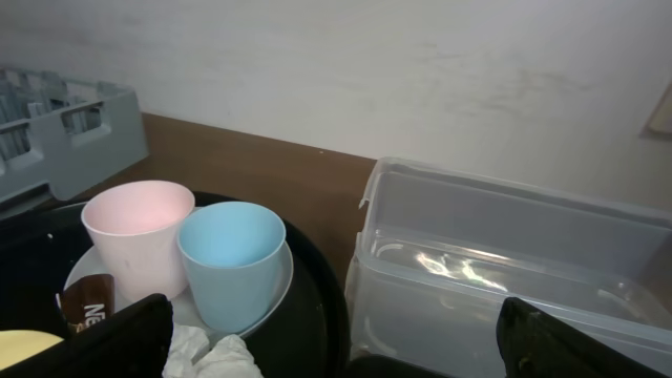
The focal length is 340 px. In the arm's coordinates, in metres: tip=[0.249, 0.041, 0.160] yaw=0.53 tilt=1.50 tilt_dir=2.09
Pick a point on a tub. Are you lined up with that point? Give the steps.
Tub: pixel (504, 273)
Where the gripper would land if lowered vertically: below the image
Gap right in the image ≈ 0.219 m
Gap up in the image ≈ 0.232 m
Image right, in the arm's axes = (cos(yaw), sin(yaw)) = (cos(0.53), sin(0.53)) = (0.863, 0.506)
Image up, in the arm's axes = (-sin(yaw), cos(yaw)) = (-0.506, 0.863)
Move = gap right × image right + gap up × image up = 0.219 × (0.863, 0.506) + 0.232 × (-0.506, 0.863) = (0.072, 0.311) m
Target = tip + move = (0.249, 0.041) + (0.072, 0.311) = (0.321, 0.352) m
Length of the move = √(0.072² + 0.311²) = 0.319 m
Lined up (within 0.02 m)? 0.319 ≥ 0.02, so no
